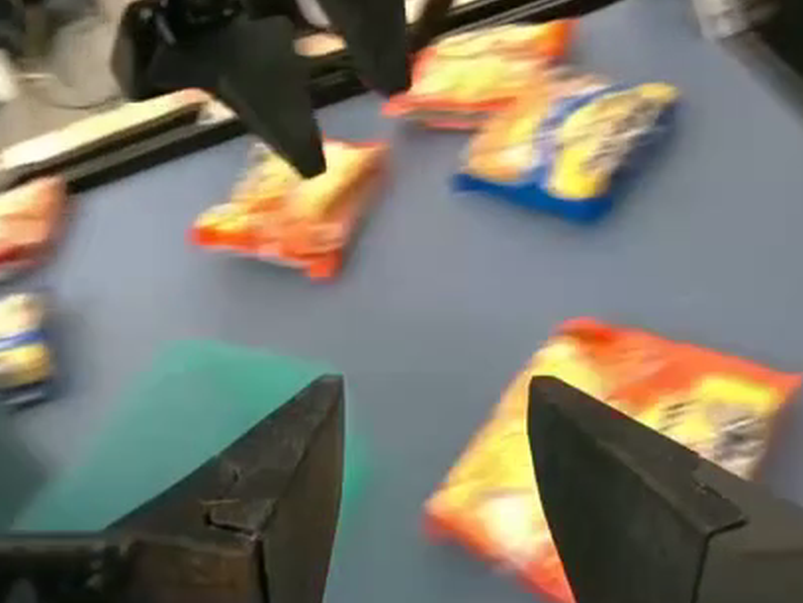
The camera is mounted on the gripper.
Width of the yellow-and-blue noodle packet located at <560, 149> please. Answer: 4.2in
How far from the camera would you say the yellow-and-blue noodle packet located at <560, 149> is? Answer: 16.4in
So how far away from us is the orange-red packet located at <697, 392> in this picture? Answer: 11.0in
